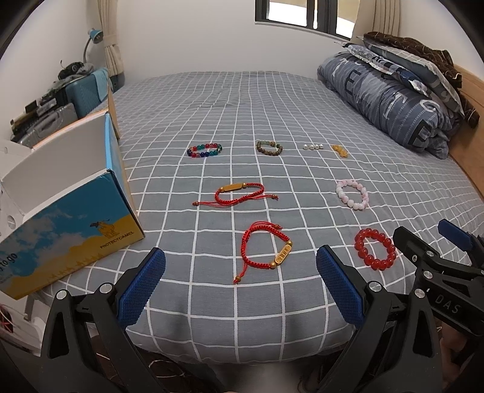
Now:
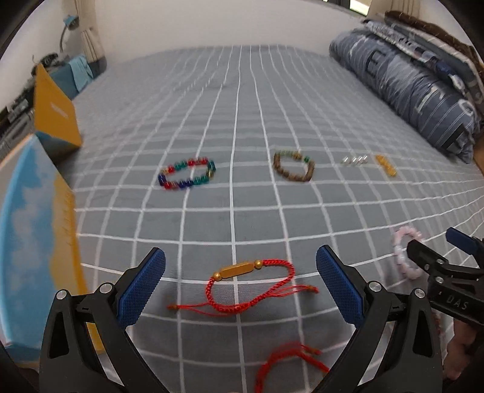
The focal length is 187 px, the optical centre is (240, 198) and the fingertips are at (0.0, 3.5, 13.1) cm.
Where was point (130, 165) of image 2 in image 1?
[166, 146]
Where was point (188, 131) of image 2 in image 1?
[203, 131]
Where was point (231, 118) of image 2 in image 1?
[232, 124]
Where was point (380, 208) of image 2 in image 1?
[328, 170]
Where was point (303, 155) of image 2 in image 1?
[276, 143]
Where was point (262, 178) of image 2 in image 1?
[249, 153]
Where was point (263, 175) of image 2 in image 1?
[249, 151]
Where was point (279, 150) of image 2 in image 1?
[261, 140]
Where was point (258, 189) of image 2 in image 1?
[246, 157]
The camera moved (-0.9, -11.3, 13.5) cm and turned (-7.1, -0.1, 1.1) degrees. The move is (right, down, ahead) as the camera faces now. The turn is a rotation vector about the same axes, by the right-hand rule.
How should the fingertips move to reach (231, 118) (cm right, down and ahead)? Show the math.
In image 1: (232, 124)
Lens distortion: too large to triangulate
Estimated depth: about 32.4 cm
Right of the camera: about -1.7 cm
Down from the camera: about -14.9 cm
Offset = (right, down, depth) - fingertips = (-1.7, -14.9, 32.4) - (0.0, 3.5, 13.1) = (-1.7, -18.4, 19.3) cm
Would the fingertips close on that exact spot? no
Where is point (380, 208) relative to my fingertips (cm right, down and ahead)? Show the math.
In image 1: (328, 170)
Lens distortion: too large to triangulate
Estimated depth: about 19.2 cm
Right of the camera: about 18.1 cm
Down from the camera: about 1.3 cm
Offset = (right, down, depth) - fingertips = (18.1, 1.3, 19.2) - (0.0, 3.5, 13.1) = (18.1, -2.2, 6.1) cm
Would the fingertips close on that exact spot? no
